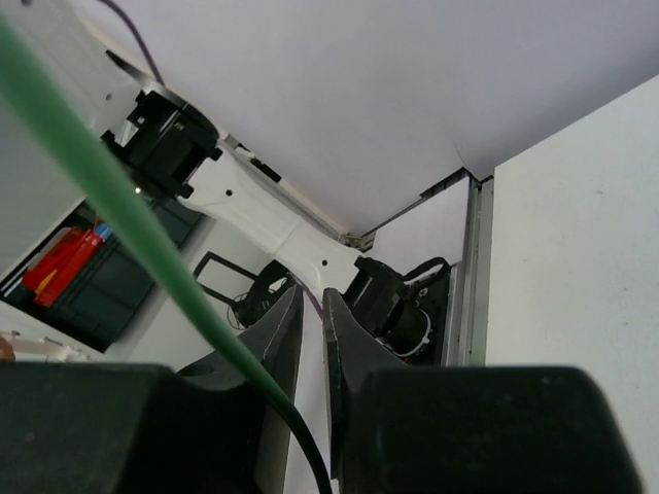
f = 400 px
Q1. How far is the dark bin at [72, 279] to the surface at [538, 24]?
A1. 221 centimetres or so.

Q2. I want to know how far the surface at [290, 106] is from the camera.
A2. The camera is 68 centimetres from the surface at [290, 106].

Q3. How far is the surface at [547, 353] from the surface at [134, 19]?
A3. The distance is about 75 centimetres.

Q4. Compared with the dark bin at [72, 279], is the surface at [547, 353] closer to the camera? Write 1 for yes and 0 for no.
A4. 1

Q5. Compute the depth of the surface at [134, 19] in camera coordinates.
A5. 64 centimetres from the camera.

